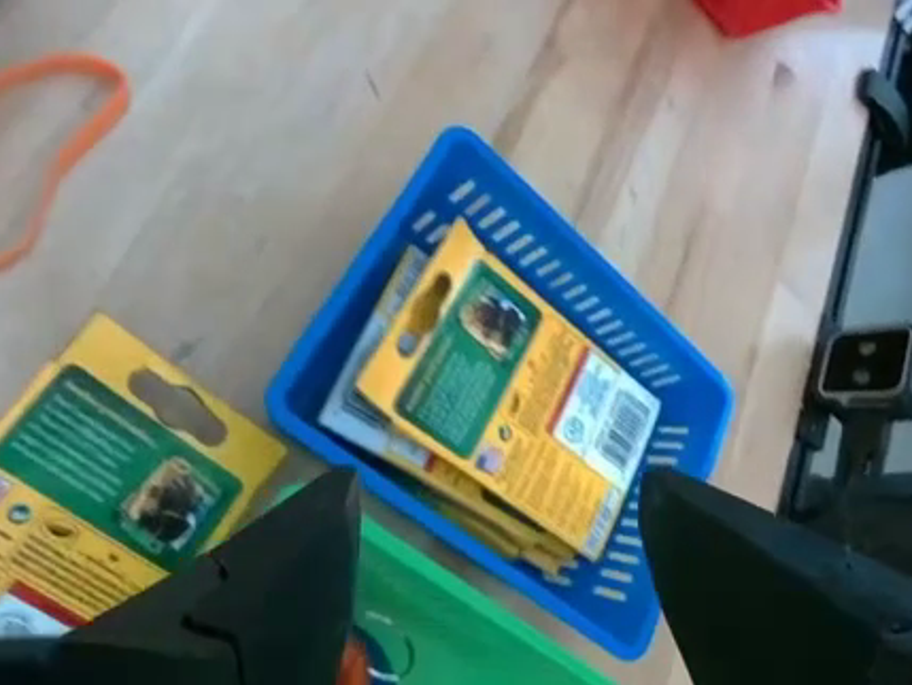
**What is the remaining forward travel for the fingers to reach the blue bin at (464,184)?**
About 14.2 centimeters along the axis.

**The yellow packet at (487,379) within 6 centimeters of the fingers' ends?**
no

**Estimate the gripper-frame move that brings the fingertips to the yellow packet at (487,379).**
The gripper should go 0.6 centimeters right, 2.8 centimeters down and 12.4 centimeters forward.

